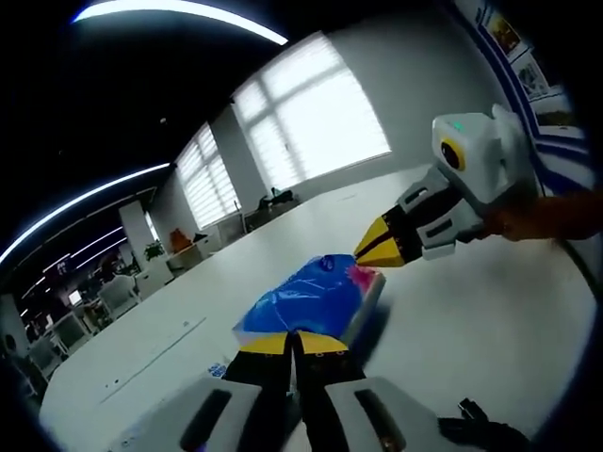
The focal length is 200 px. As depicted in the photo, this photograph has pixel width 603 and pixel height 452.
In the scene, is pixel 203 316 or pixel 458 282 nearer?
pixel 458 282

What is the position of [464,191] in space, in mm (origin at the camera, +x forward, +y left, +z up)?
(125, -147, 42)

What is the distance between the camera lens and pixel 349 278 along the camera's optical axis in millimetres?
177

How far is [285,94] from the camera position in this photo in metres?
2.176

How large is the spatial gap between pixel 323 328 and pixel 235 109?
352.4 cm

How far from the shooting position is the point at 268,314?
0.141 m

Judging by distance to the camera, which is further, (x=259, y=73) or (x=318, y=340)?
(x=259, y=73)

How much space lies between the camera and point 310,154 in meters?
2.380

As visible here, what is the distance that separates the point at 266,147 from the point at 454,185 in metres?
2.914

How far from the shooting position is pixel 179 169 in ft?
13.323

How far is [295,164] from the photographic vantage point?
8.355 feet

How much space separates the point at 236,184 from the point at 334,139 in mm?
1829

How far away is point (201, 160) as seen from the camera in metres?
3.508

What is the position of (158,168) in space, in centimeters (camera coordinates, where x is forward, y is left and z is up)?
(361.3, 323.7, 167.0)

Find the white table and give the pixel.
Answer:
[471,330]

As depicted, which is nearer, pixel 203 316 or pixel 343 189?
pixel 203 316

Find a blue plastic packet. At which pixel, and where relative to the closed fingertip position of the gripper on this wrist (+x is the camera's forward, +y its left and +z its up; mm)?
(306, 299), offset (20, -9, 5)

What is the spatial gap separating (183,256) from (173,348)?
9.929 feet

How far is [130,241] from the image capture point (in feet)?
11.846
